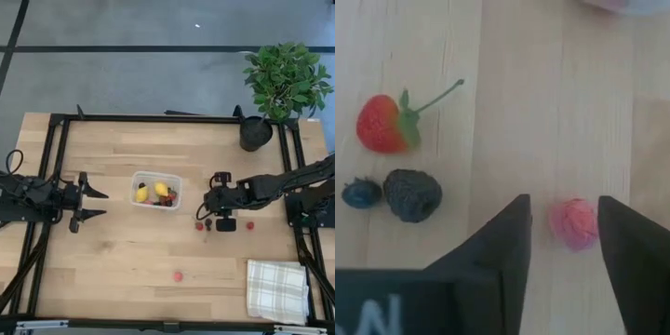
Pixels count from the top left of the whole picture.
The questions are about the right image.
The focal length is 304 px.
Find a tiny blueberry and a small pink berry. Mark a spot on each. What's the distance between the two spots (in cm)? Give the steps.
Tiny blueberry: at (361, 194), depth ~ 13.6 cm
Small pink berry: at (573, 224), depth ~ 15.6 cm
Gap across the image ~ 10.0 cm
Depth gap = 15.6 - 13.6 = 2.0 cm
Straight-line distance = sqrt(gap across the image**2 + depth gap**2) = sqrt(10.0**2 + 2.0**2) = 10.2 cm
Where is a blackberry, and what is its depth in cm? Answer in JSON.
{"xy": [411, 194], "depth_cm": 13.5}
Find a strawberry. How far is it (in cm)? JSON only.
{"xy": [383, 125], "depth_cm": 13.7}
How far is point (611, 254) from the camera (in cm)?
9.2
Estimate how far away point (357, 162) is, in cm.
14.6
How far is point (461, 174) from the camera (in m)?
0.157
